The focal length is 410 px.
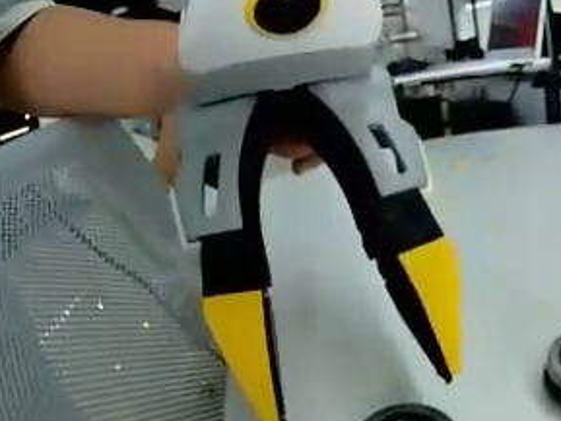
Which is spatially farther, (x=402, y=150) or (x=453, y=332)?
(x=402, y=150)

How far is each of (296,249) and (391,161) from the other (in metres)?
0.191

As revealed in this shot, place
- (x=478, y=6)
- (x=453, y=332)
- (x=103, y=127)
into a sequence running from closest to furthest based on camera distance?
(x=453, y=332) < (x=103, y=127) < (x=478, y=6)

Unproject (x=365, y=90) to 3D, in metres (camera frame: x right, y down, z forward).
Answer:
(0.031, -0.048, 0.157)

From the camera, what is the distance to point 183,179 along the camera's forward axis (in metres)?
0.152

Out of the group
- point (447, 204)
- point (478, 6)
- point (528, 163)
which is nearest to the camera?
point (447, 204)

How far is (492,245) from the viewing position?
25.3cm

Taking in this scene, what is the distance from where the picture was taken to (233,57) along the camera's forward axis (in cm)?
13.3

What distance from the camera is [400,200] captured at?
5.53 inches

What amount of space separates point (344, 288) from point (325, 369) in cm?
7.3

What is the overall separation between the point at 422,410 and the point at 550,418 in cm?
5.4

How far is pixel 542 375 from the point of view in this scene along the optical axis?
0.139 m

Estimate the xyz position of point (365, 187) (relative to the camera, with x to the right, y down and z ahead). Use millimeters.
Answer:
(31, -9, 150)

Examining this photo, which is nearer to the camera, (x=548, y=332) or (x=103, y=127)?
(x=548, y=332)

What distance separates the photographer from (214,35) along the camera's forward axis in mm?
129

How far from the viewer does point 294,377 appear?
0.631 ft

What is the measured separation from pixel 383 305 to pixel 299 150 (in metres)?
0.099

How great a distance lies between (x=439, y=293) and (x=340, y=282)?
13.5 centimetres

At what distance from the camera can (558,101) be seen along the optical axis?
0.613 meters

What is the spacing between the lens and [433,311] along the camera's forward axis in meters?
0.126

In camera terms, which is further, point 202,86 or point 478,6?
point 478,6

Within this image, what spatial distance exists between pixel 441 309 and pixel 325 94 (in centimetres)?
9.2

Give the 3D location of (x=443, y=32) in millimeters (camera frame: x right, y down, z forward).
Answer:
(1632, -2099, 4094)
